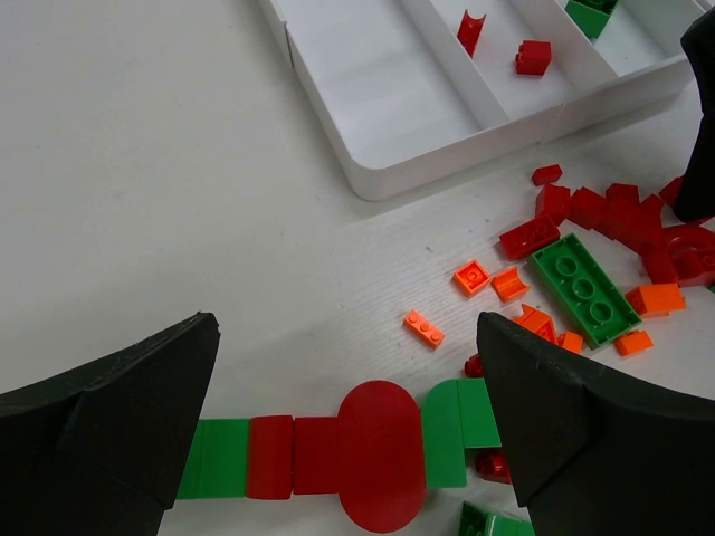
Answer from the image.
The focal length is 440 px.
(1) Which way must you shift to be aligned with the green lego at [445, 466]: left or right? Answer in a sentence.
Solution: To grasp the green lego at [445, 466], the jaws have to slide right.
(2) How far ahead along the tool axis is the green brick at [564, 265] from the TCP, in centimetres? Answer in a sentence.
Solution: Along the tool axis, the green brick at [564, 265] sits beyond the tool tip by 8.7 centimetres.
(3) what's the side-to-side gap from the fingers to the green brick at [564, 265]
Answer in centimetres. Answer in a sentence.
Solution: The lateral move that lines the hand up with the green brick at [564, 265] is 12.9 centimetres to the right.
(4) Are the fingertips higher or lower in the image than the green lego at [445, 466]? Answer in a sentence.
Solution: In the image, the fingertips appear higher than the green lego at [445, 466].
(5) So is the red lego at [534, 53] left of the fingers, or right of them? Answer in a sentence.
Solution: To reach the red lego at [534, 53], the hand has to go right.
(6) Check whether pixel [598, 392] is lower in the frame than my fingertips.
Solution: Yes.
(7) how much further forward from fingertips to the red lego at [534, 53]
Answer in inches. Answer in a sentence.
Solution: In the gripper's forward direction, the gap from the tips to the red lego at [534, 53] measures 9.2 inches.
